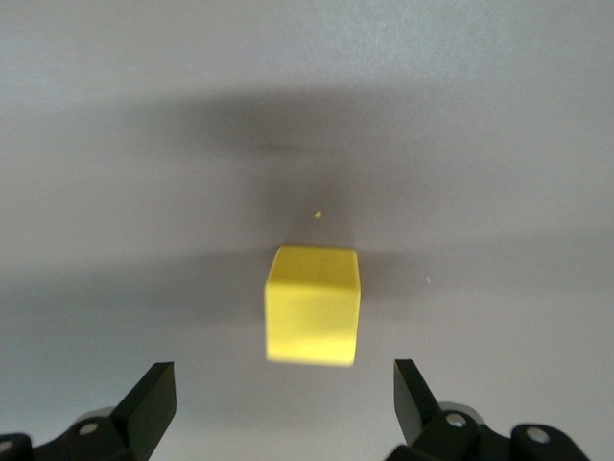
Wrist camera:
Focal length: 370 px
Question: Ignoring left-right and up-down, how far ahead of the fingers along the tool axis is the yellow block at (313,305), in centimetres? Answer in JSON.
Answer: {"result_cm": 2}

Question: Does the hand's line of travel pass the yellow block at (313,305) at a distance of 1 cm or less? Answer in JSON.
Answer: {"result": false}

